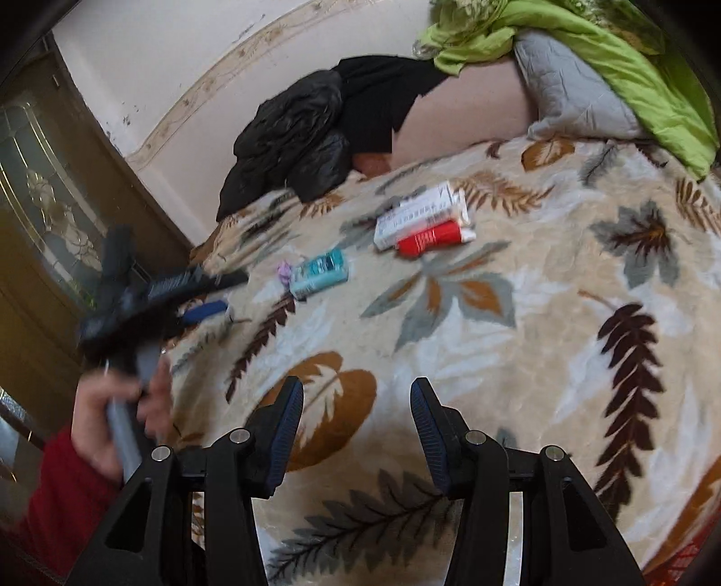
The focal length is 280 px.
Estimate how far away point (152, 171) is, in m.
0.85
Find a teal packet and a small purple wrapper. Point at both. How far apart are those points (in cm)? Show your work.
Teal packet: pixel (320, 272), depth ≈ 33.1 cm
Small purple wrapper: pixel (283, 270), depth ≈ 36.5 cm
Difference across the image ≈ 5.6 cm
Depth difference = 36.5 - 33.1 = 3.4 cm
Straight-line distance = sqrt(difference across the image^2 + depth difference^2) = sqrt(5.6^2 + 3.4^2) = 6.6 cm
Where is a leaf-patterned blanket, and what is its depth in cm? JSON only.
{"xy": [517, 360], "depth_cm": 16.8}
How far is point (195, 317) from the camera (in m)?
0.27
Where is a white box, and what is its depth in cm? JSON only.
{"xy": [416, 215], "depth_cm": 28.5}
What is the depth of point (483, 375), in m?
0.17
